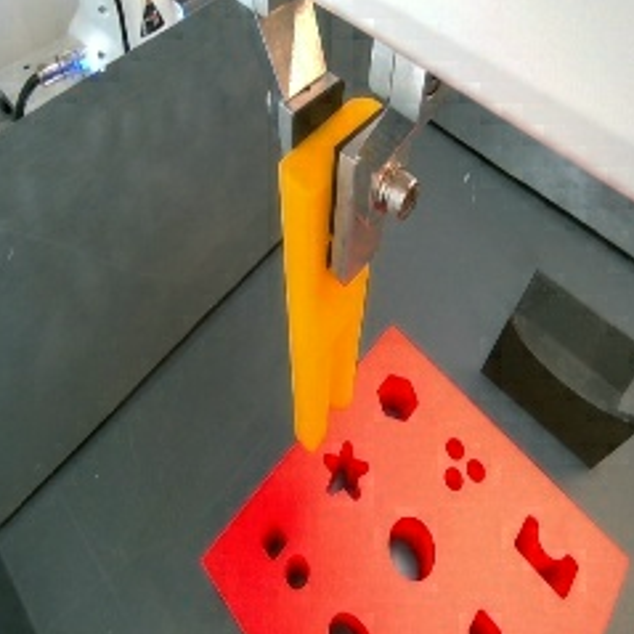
sensor-to-point x=431, y=303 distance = 0.478 m
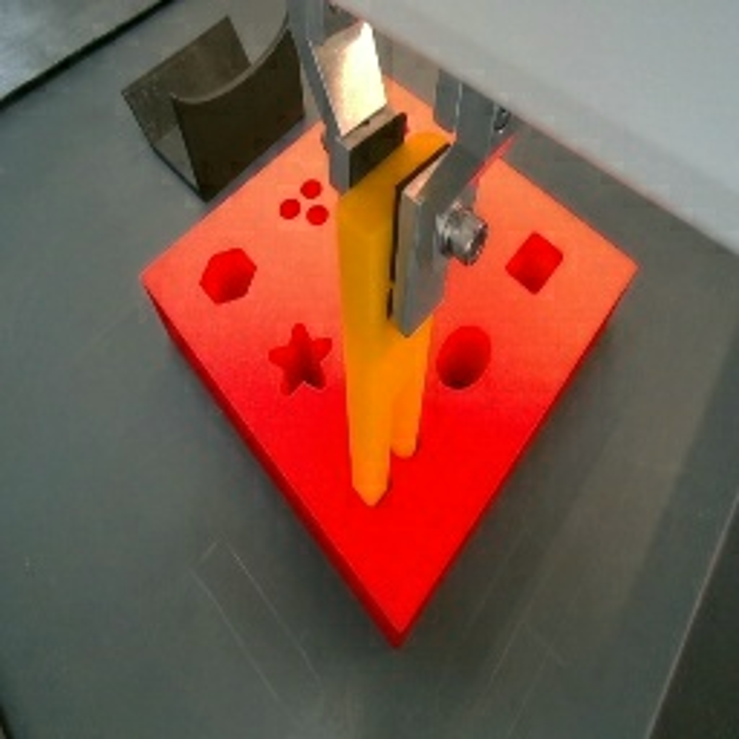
sensor-to-point x=206, y=688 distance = 0.240 m
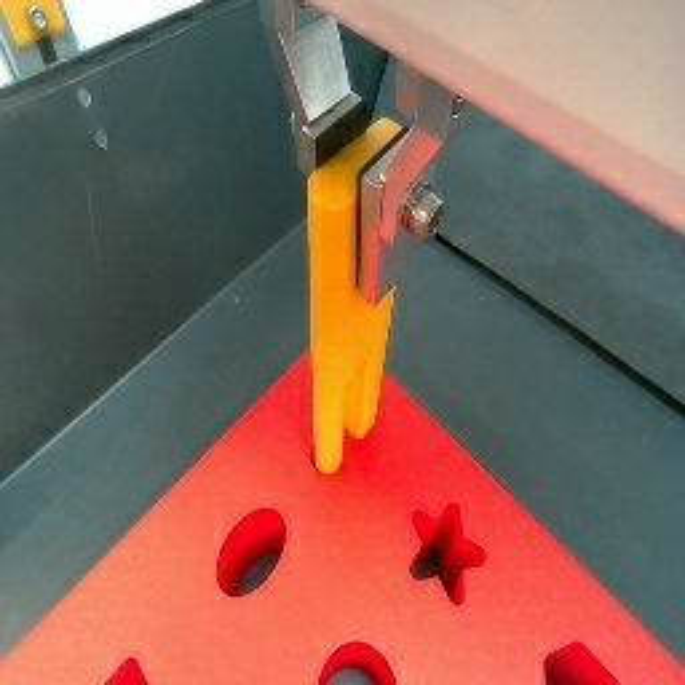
sensor-to-point x=148, y=151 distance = 0.280 m
